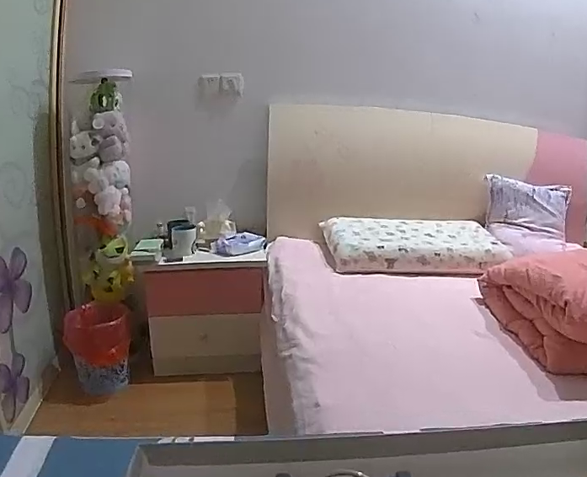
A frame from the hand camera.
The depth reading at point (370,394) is 1.0 metres.
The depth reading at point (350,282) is 1.6 metres.
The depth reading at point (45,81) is 1.9 metres.
